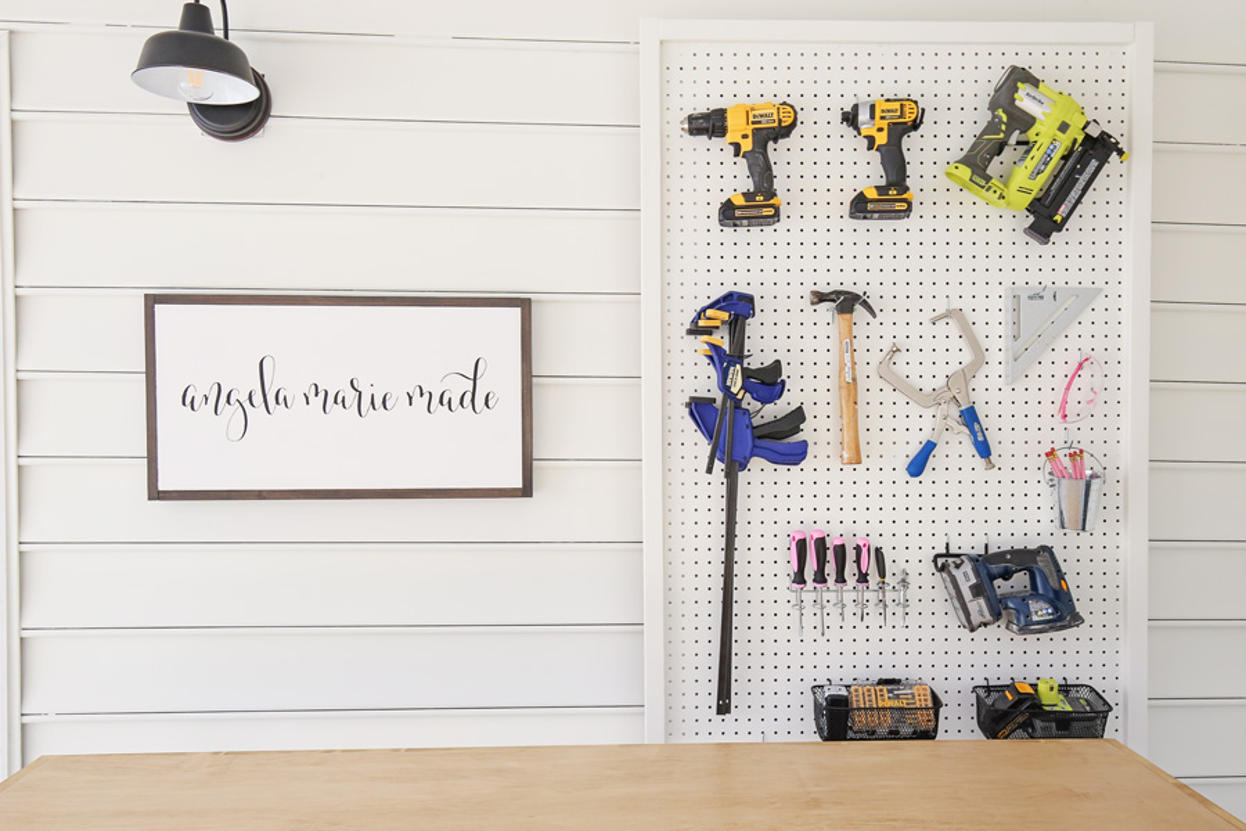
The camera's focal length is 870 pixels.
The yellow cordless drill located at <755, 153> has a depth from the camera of 1.54 meters.
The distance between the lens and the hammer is 1.57 meters.
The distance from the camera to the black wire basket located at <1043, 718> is 1.50 meters.
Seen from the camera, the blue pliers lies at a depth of 1.59 meters.
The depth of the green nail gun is 1.52 meters.
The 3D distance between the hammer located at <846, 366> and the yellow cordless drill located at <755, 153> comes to 0.42 meters.
